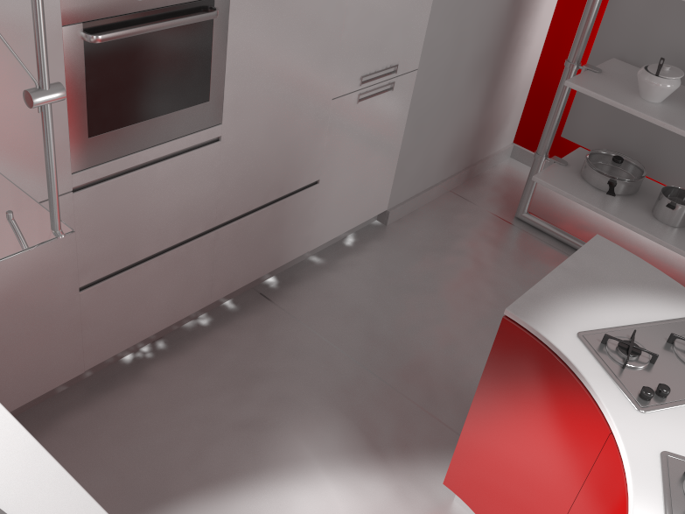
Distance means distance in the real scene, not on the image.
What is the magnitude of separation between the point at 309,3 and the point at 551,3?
2.07 meters

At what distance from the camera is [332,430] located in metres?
2.88

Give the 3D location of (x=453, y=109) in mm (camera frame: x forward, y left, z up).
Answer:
(4033, -577, 763)

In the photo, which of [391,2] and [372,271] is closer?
[391,2]

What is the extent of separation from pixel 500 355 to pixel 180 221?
125 cm

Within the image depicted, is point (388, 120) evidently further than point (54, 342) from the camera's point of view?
Yes

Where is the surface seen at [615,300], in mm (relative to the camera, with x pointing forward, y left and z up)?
(2292, -808, -130)

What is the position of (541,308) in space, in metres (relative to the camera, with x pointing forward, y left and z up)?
(2.21, -0.57, -0.15)

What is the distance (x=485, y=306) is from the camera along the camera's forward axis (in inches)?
143

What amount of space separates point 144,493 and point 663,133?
3021mm

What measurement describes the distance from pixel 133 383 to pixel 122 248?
1.89 ft

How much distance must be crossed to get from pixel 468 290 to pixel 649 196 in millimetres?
1052

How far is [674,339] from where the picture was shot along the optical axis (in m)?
2.15

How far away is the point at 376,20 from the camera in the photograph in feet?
10.3

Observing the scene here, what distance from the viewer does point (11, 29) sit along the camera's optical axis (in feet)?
6.41

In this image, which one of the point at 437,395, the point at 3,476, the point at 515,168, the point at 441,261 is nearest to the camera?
the point at 3,476

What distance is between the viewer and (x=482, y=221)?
4.23 metres

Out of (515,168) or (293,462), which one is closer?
(293,462)

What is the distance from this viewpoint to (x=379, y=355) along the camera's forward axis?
3.25 meters

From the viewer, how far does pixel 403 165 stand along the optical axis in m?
3.91

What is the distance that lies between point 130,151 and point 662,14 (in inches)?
106

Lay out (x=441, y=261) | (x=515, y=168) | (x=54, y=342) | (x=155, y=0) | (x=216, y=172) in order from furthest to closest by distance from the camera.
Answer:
(x=515, y=168), (x=441, y=261), (x=216, y=172), (x=54, y=342), (x=155, y=0)

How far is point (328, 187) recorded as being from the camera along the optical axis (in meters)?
3.47
